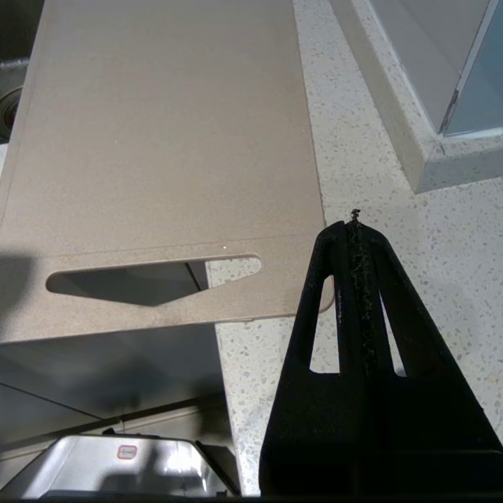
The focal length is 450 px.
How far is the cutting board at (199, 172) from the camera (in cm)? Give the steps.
Real size ≈ 24.9 cm
Edge pixels: (3, 172), (316, 172)
Size in pixels = 316 - 3 = 313 px
Depth = focal length · real size / size in pixels = 450 · 24.9 / 313 = 35.8 cm
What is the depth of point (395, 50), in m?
0.355
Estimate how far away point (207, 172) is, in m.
0.358
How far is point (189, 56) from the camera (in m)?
0.415
